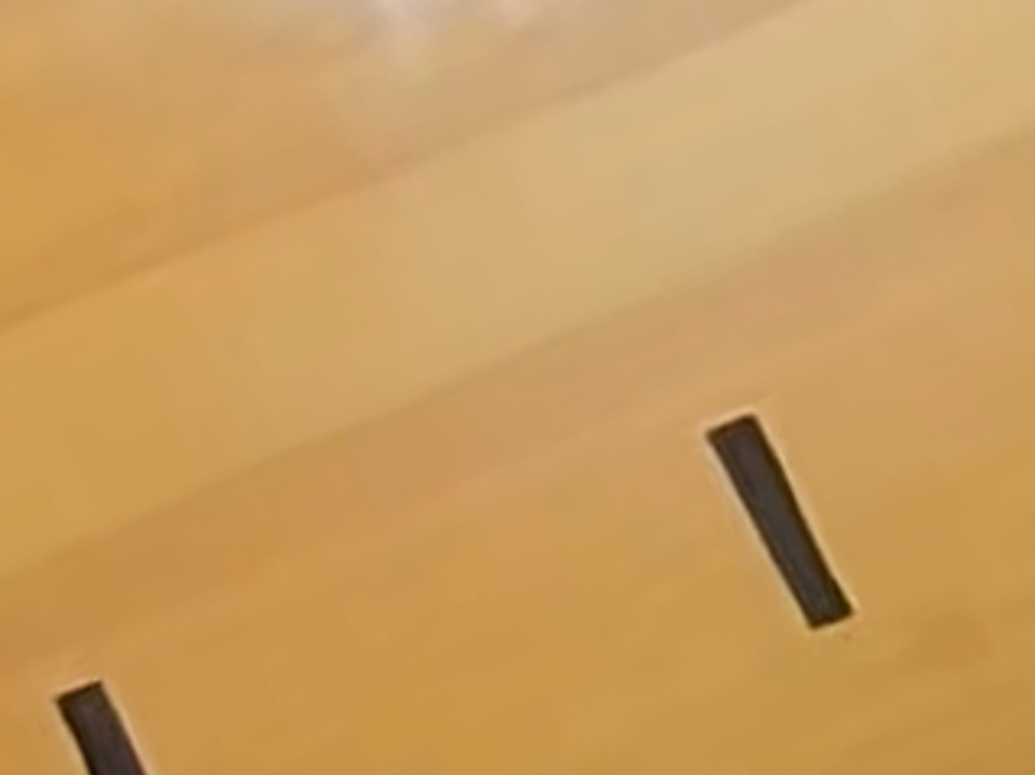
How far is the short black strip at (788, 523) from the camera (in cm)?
48.7
